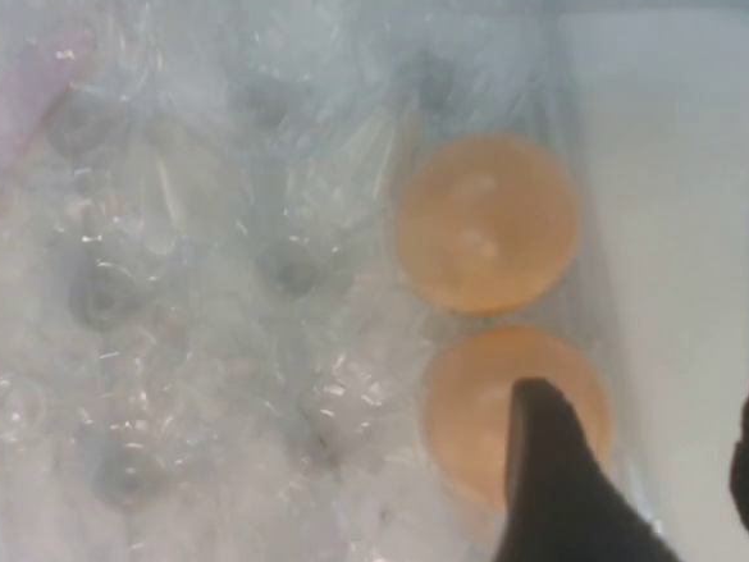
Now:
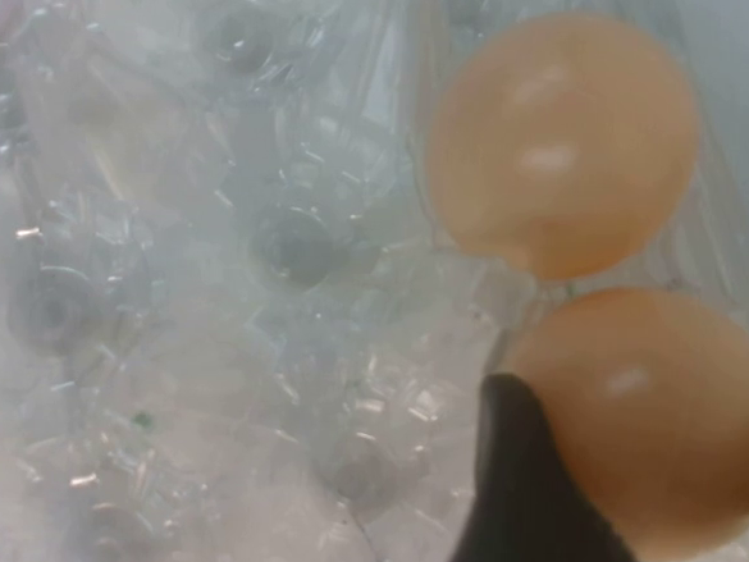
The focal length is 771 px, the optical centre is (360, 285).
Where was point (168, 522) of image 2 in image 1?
[178, 462]
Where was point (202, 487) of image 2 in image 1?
[204, 437]
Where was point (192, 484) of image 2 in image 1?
[196, 435]
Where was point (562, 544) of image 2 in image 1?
on the gripper
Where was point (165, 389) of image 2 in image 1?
[177, 362]
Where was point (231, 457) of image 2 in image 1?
[227, 415]
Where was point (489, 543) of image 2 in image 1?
on the gripper
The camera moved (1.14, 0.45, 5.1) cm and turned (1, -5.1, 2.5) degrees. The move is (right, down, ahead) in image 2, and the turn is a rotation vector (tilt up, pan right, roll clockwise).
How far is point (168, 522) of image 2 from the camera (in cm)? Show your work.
Match in image 1: (178, 462)
Lens distortion: small
Corrected for the turn = (178, 462) rotated by (-1, 5.1, -2.5) degrees = (257, 479)
Shift in x = 257 - 168 = 89 px
Pixels from centre = 257 - 360 = -103 px
Depth = (focal length * move right - pixels from centre * move ahead) / shift = (771 * 1.14 - (-103) * 5.1) / 89 = (878.94 - (-525.3)) / 89 = 1404.24 / 89 = 15.8 cm
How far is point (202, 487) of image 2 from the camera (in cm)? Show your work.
Match in image 1: (204, 437)
Lens distortion: small
Corrected for the turn = (204, 437) rotated by (-1, 5.1, -2.5) degrees = (281, 454)
Shift in x = 281 - 202 = 79 px
Pixels from centre = 281 - 360 = -79 px
Depth = (focal length * move right - pixels from centre * move ahead) / shift = (771 * 1.14 - (-79) * 5.1) / 79 = (878.94 - (-402.9)) / 79 = 1281.84 / 79 = 16.2 cm
